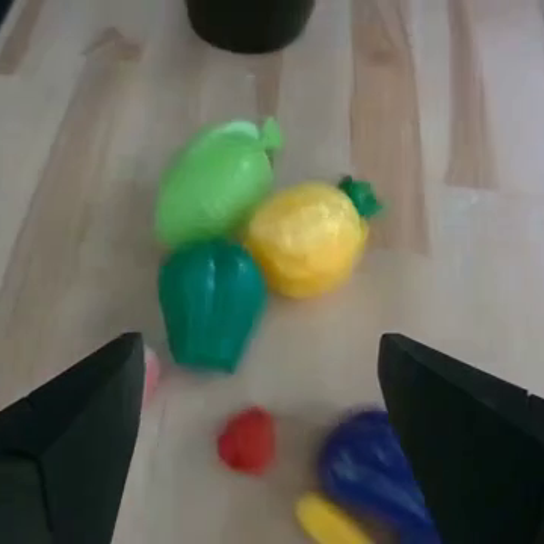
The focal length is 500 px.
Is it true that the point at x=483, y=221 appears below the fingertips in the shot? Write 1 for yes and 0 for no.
0

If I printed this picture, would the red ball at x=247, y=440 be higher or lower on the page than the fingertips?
lower

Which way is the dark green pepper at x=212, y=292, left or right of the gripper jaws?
left

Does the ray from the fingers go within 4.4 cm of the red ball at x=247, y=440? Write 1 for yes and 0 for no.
0

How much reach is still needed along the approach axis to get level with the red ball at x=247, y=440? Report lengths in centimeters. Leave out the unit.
5.8

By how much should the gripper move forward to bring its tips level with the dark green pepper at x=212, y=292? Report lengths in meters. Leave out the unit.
0.081

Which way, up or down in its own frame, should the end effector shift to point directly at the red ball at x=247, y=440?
down

